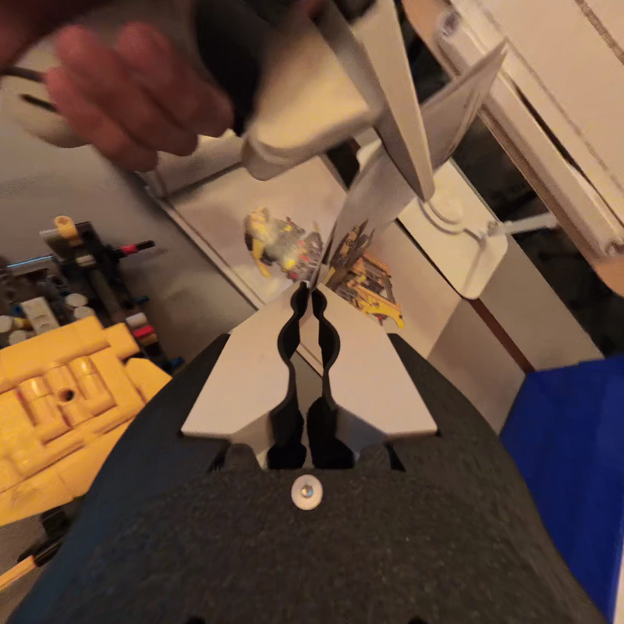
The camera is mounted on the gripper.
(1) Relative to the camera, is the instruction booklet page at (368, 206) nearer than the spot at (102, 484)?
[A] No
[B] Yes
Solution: [A] No
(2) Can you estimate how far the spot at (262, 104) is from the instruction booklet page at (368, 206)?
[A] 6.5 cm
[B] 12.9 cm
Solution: [A] 6.5 cm
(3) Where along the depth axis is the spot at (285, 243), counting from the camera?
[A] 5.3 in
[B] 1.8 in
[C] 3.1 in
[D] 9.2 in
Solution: [D] 9.2 in
